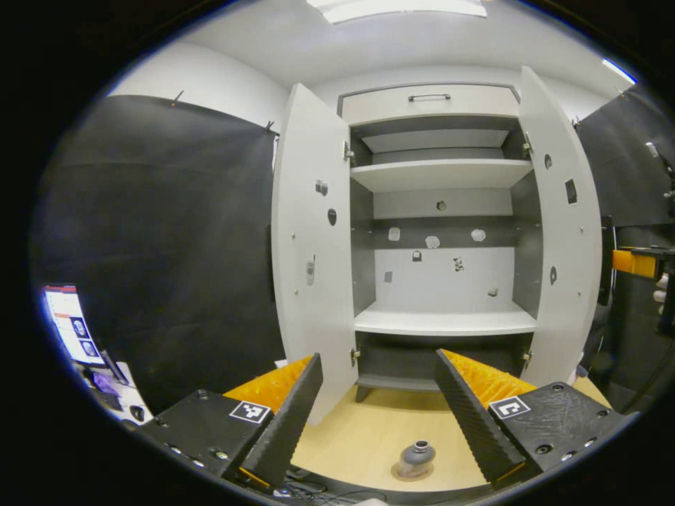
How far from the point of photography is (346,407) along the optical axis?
0.54 metres

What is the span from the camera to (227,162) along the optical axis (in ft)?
2.96

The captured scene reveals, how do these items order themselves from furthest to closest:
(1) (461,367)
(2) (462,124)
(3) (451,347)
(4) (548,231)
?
(3) (451,347), (2) (462,124), (4) (548,231), (1) (461,367)

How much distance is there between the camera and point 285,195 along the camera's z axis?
1.043 feet

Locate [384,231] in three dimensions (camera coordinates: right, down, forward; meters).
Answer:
(0.158, -0.082, 0.738)

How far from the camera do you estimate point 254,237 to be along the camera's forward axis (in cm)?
104.9

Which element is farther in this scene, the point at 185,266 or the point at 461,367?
the point at 185,266

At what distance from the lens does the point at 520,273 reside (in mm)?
481

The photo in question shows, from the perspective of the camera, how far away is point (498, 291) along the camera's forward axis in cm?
57.7

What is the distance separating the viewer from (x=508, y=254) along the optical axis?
0.56 meters

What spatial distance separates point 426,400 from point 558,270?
569mm

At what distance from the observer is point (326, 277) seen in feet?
1.39

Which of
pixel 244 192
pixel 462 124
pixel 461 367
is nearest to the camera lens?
pixel 461 367

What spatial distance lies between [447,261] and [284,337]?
55.9 cm

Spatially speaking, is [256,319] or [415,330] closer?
[415,330]

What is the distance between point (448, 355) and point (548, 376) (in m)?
0.37

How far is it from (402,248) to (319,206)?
404mm

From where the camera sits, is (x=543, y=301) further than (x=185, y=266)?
No

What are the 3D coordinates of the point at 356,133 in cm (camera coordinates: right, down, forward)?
(3.9, -38.5, 55.4)

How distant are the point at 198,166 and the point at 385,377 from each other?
1.14 meters

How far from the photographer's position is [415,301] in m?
0.70

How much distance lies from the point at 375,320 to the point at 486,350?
16.27 inches

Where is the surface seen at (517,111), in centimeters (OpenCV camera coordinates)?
(41.3, -41.0, 30.7)
